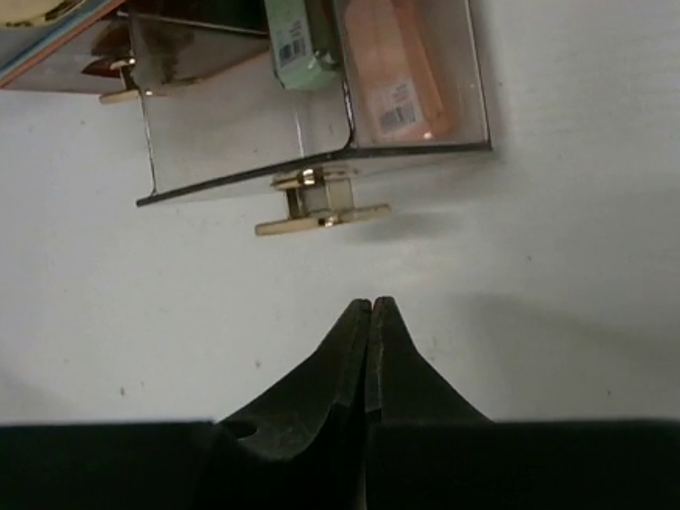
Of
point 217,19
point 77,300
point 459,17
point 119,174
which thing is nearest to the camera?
point 459,17

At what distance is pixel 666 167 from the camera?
0.470ft

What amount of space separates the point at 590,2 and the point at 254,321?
18.0 centimetres

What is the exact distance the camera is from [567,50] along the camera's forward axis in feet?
0.511

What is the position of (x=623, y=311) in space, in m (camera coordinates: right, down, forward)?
(0.075, 0.015, 0.156)

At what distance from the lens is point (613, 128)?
0.494 feet

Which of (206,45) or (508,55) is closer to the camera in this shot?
(508,55)

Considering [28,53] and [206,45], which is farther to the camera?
[206,45]

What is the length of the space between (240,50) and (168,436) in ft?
0.686

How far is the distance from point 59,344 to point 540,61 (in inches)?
14.13

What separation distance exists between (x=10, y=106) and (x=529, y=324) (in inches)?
14.94

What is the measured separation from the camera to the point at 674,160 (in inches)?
5.57

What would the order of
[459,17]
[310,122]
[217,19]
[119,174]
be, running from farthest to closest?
1. [119,174]
2. [310,122]
3. [217,19]
4. [459,17]

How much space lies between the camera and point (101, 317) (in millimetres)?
365

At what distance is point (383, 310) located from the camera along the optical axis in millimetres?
133

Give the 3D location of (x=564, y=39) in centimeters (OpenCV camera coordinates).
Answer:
(5.9, -5.7, 15.6)

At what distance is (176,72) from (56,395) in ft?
0.944

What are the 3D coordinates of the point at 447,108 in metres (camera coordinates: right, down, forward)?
(0.031, -0.043, 0.175)

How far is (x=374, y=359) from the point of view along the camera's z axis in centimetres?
10.3

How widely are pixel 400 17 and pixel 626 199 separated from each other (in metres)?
0.081

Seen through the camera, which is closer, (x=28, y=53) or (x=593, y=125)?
(x=593, y=125)

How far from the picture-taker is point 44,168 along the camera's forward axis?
1.285 feet

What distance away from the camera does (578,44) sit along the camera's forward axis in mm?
154
